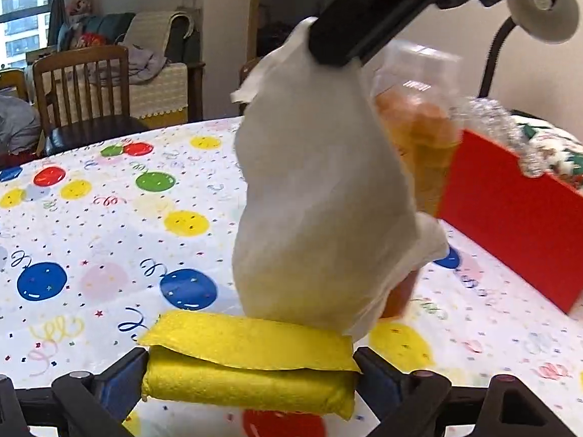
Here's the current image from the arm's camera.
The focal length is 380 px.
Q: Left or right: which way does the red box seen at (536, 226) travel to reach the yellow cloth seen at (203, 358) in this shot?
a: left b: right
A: a
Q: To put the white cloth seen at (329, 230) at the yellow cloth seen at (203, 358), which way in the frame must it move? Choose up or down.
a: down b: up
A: a
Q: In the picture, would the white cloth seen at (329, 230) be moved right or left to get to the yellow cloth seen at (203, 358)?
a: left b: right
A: a
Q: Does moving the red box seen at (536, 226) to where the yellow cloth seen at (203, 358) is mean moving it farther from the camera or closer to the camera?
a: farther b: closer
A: b
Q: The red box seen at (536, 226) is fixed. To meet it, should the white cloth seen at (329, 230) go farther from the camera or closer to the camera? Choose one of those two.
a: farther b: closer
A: a
